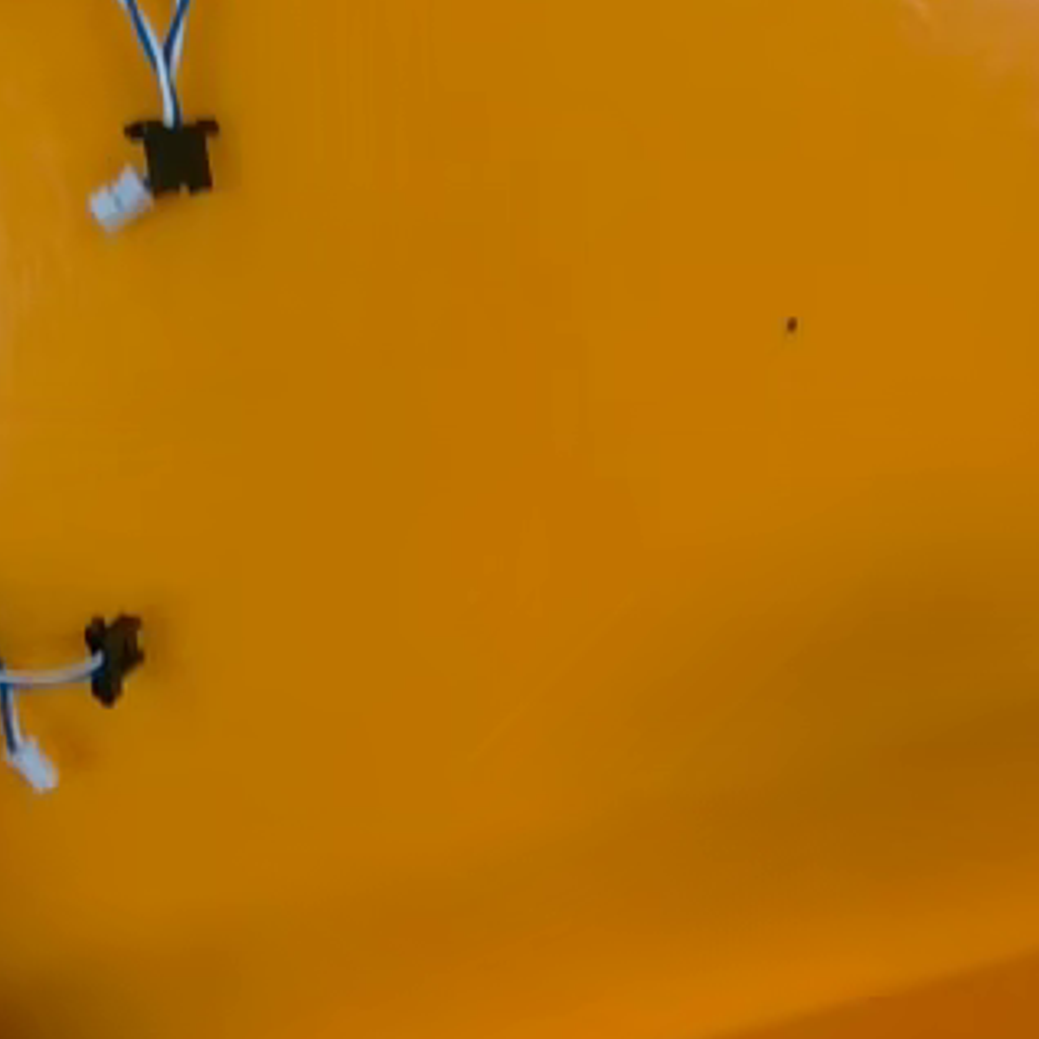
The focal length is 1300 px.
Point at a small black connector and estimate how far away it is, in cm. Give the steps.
Position in the image: (119, 648)
Opposite edges: (114, 622), (114, 704)
Apparent span = 704 − 622 = 82 px
Actual span ≈ 1.3 cm
Depth = focal length × actual span / apparent span = 1300 × 1.3 / 82 = 20.6 cm
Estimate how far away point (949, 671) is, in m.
0.204
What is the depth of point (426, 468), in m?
0.199
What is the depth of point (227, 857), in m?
0.218
